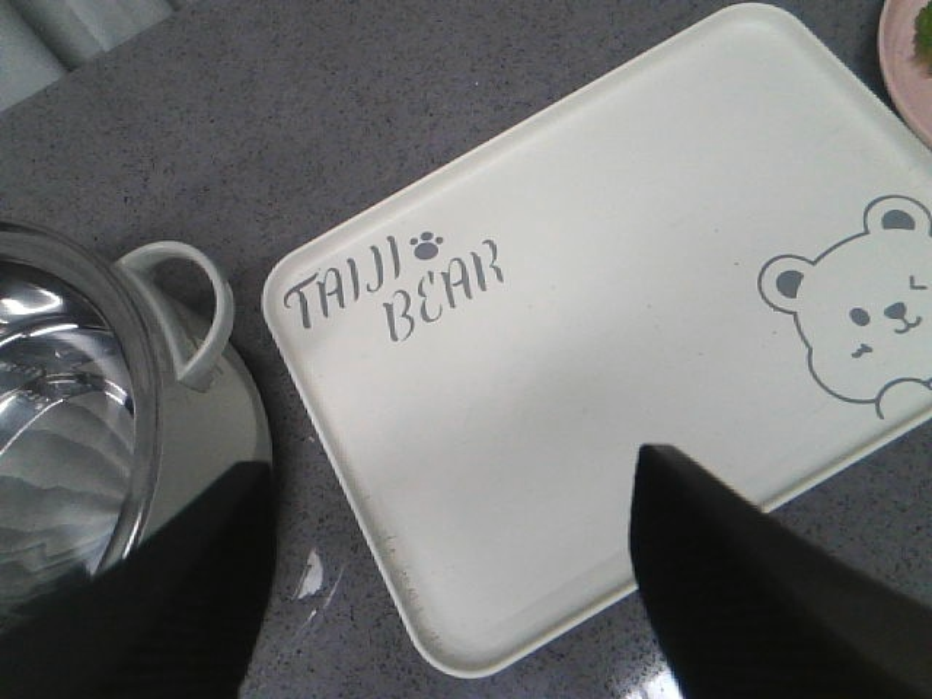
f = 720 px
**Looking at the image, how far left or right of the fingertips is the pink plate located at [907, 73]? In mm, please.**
right by 268 mm

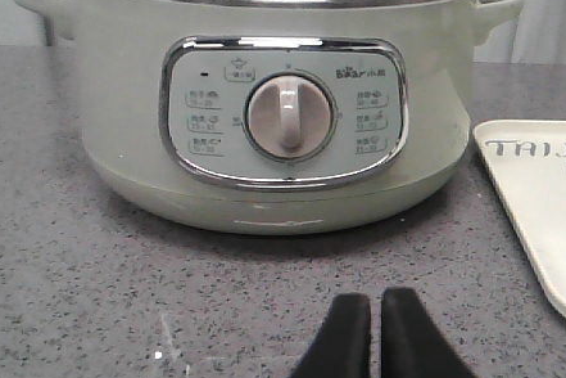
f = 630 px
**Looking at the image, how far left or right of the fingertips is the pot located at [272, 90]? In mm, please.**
left by 42 mm

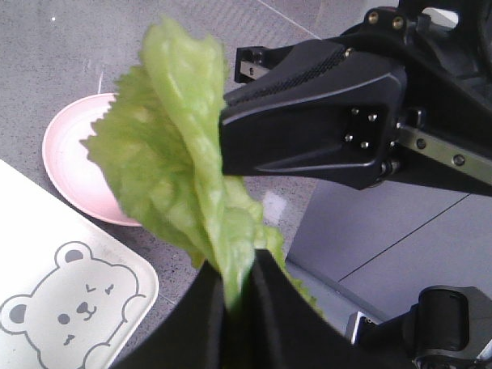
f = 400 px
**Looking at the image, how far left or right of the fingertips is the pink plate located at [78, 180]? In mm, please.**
left by 170 mm

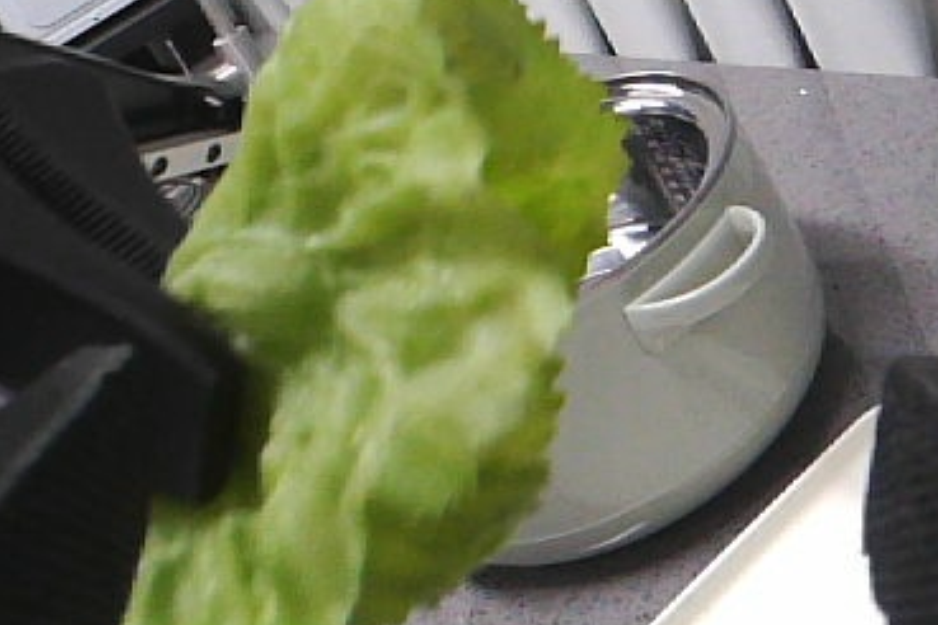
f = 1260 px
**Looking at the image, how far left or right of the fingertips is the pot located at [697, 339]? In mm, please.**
right by 80 mm

